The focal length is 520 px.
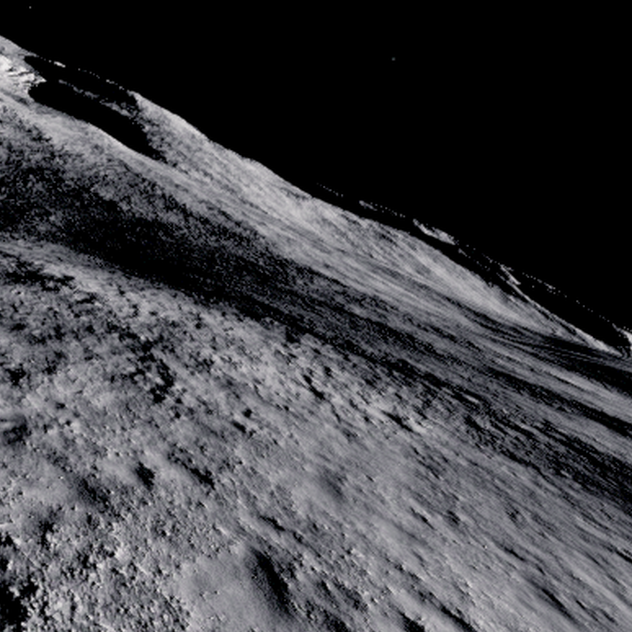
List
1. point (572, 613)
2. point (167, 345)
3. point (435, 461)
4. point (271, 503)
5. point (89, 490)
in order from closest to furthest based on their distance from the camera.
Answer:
point (89, 490)
point (271, 503)
point (572, 613)
point (435, 461)
point (167, 345)

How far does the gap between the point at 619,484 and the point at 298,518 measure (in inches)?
715

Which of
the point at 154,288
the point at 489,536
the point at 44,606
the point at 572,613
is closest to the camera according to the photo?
the point at 44,606

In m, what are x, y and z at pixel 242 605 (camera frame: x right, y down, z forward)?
(-0.81, 3.13, 5.43)

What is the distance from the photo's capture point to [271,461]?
10.1 meters

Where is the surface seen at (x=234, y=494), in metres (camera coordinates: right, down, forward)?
(-1.31, 2.81, 7.96)

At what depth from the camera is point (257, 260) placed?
70857mm

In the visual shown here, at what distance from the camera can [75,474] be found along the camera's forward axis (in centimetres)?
648

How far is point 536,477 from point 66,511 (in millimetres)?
16614

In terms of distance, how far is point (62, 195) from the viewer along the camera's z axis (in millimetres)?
68284

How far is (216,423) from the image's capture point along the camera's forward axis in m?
10.9

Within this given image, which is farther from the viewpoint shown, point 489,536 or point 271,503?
point 489,536

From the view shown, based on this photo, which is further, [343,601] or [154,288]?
[154,288]

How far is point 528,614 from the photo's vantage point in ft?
27.7

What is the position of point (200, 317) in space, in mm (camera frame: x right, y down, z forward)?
(-6015, 150, 26073)

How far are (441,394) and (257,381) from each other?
572 inches

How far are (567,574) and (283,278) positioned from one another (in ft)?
174

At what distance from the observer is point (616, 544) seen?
14551mm

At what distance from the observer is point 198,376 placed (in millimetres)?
14143

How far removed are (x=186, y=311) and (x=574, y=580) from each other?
2082cm

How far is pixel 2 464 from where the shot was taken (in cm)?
594

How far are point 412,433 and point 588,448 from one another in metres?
13.0

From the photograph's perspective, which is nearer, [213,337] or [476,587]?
[476,587]
